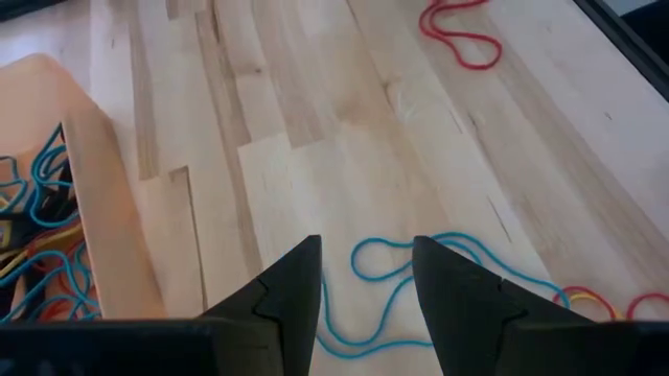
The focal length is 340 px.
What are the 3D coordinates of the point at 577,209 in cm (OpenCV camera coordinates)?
(16.0, 1.2, 22.4)

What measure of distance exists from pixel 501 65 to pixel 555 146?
3.25 inches

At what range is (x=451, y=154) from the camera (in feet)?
0.828

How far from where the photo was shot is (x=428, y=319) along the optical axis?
0.093 metres

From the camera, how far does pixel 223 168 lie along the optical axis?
27.5cm

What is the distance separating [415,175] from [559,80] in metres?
0.140

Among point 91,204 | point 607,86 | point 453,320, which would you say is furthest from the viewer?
point 607,86

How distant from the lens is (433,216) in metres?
0.236

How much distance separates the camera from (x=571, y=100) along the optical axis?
25.6 cm

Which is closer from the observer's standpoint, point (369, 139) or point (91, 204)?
point (91, 204)

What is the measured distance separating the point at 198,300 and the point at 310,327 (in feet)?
0.591

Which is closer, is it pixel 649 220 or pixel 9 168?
pixel 649 220

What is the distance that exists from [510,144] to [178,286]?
0.263m

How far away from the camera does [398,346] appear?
8.17 inches

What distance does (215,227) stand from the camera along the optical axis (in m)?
0.256

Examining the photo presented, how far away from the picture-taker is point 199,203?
0.873 ft

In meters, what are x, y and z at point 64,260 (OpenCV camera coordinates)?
(-0.204, 0.052, 0.250)

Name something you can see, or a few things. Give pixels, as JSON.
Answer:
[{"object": "blue band", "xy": [392, 292]}]
